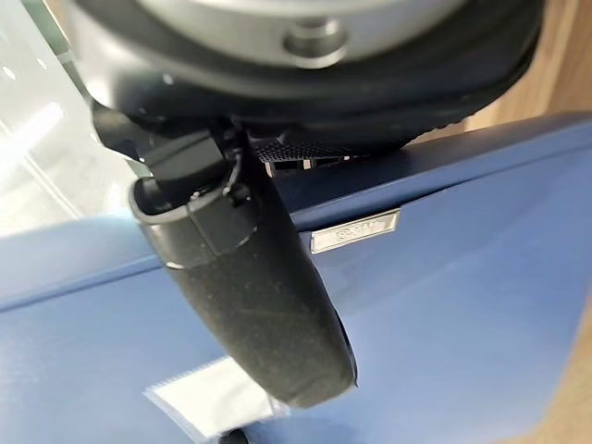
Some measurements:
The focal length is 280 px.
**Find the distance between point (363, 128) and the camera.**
About 0.062 m.

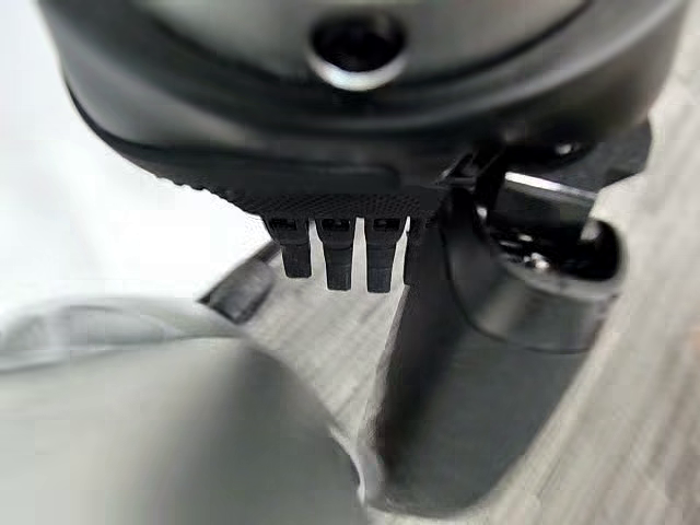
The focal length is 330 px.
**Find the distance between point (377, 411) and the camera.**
About 0.088 m.

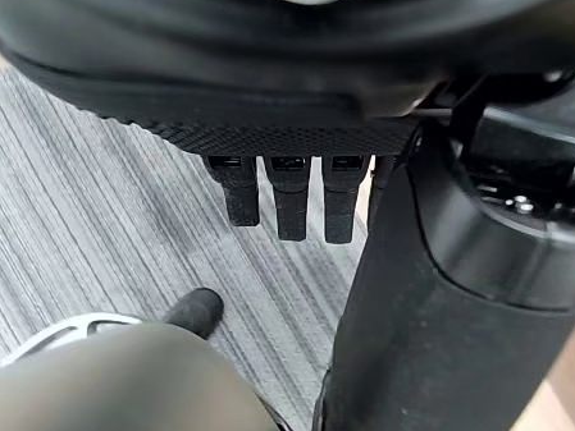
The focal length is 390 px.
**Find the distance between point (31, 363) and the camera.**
About 0.121 m.

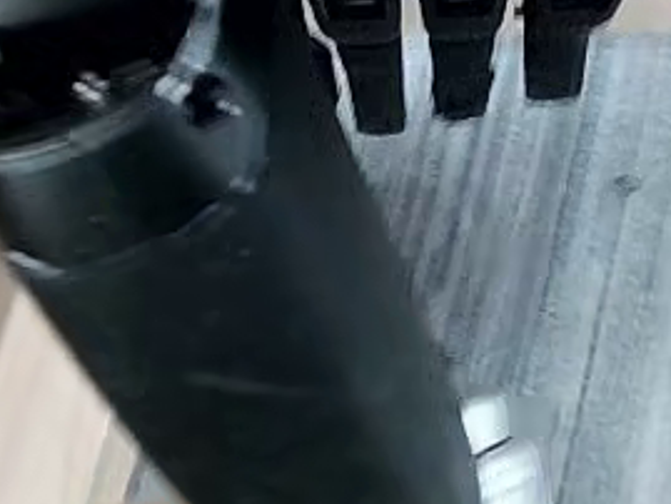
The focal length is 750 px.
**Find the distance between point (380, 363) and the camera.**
About 0.087 m.

